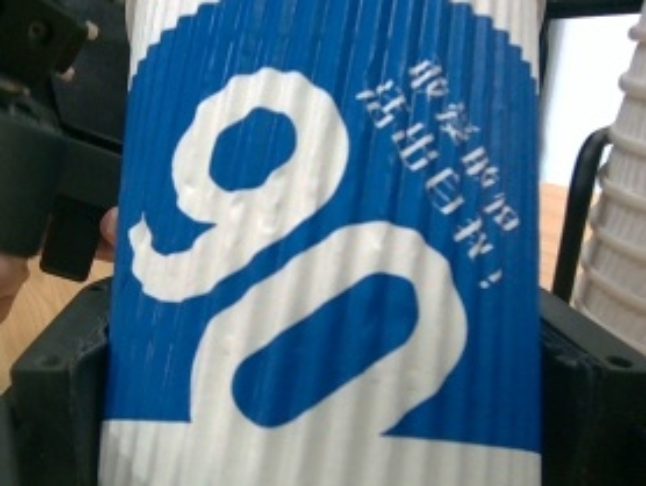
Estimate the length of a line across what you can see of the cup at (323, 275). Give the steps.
Actual size ≈ 5.5 cm
Edge pixels: (115, 275), (536, 277)
Size in pixels = sqrt((536 - 115)^2 + (277 - 275)^2) = 421 px
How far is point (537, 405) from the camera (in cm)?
6.5
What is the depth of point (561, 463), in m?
0.072
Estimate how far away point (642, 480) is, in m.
0.066
